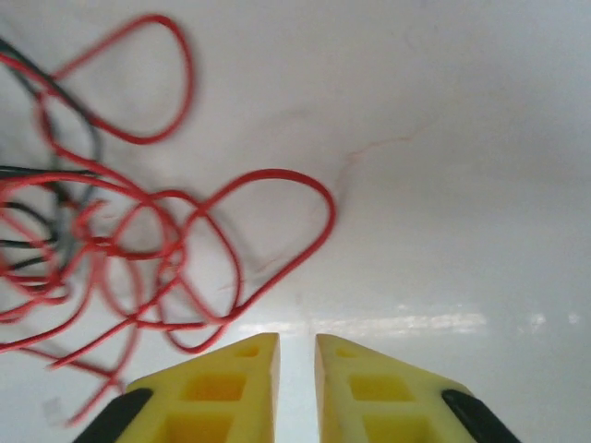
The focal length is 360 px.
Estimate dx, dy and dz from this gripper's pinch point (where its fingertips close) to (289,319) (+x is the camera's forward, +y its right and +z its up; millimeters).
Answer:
(64, -3, -9)

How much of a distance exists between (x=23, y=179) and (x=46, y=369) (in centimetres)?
11.6

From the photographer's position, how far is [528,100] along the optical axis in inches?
4.52

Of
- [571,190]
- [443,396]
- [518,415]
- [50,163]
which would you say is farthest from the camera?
[50,163]

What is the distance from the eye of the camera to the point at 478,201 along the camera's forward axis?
0.126 meters

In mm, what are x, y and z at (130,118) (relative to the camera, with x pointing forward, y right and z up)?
(158, -71, 45)

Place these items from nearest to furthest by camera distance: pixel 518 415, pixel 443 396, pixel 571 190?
pixel 443 396, pixel 571 190, pixel 518 415

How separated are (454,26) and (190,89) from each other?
9.9 cm

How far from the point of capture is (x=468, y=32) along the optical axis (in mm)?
115

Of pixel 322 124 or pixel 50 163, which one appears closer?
pixel 322 124

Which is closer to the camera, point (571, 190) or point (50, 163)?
point (571, 190)

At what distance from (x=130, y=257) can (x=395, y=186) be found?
126mm

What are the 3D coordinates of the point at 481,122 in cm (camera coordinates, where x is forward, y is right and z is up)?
(12.0, 6.3, 3.3)

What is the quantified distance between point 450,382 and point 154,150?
142 millimetres

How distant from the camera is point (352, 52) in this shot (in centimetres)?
12.6

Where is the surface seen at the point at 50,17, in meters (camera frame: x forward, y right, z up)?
(0.158, -0.107, 0.090)

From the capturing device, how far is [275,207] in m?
0.148

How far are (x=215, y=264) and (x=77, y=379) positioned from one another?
0.124 meters

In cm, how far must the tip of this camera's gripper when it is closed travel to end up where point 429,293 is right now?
6.8

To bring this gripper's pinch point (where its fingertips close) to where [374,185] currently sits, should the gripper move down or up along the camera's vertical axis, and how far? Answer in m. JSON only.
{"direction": "up", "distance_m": 0.047}

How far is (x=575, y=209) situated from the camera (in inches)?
4.65

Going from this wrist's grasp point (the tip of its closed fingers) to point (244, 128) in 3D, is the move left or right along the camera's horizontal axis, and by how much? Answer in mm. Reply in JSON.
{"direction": "left", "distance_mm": 21}

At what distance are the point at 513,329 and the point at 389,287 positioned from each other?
0.047 meters

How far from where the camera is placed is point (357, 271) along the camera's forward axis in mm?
144

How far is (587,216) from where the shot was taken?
118mm

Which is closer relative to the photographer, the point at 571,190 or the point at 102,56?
the point at 571,190

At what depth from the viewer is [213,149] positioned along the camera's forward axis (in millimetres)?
150
